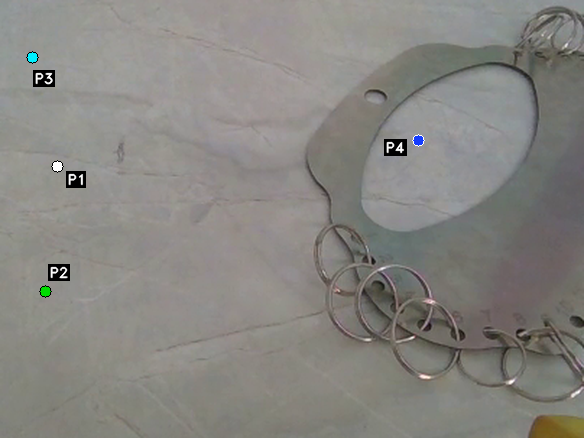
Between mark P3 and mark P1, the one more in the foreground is mark P1.
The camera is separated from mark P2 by 0.17 m.
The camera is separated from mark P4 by 0.23 m.
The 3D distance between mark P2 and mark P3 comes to 0.12 m.
